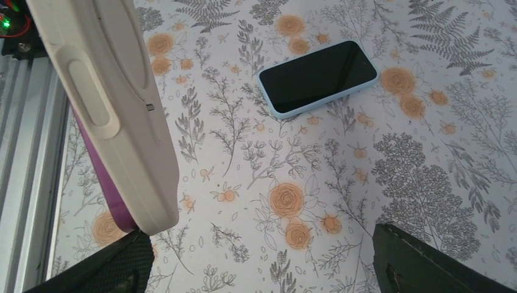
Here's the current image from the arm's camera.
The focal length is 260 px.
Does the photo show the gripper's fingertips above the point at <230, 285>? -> Yep
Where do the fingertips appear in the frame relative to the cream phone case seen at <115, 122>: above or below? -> Below
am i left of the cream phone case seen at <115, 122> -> Nope
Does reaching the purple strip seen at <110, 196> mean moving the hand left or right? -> Left
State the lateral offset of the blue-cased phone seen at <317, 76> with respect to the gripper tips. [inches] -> Right: 2.6 in
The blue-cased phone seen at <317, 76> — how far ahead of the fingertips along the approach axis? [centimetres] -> 28.0 cm
